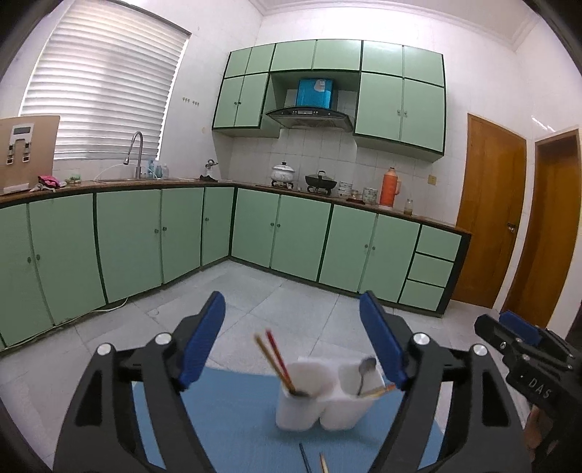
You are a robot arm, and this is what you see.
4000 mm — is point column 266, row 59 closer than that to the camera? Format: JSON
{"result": true}
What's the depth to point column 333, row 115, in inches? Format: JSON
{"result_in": 66.2}
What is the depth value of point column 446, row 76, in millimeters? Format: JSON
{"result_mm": 1508}
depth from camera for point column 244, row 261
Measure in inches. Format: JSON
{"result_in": 87.3}
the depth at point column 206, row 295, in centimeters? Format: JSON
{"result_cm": 151.4}
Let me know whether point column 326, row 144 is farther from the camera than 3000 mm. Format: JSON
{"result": false}
